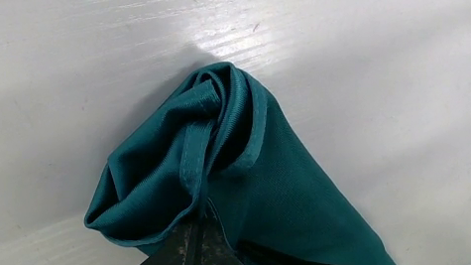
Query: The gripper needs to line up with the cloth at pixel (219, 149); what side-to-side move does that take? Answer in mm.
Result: right 7 mm
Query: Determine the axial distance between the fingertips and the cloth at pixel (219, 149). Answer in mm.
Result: about 11 mm
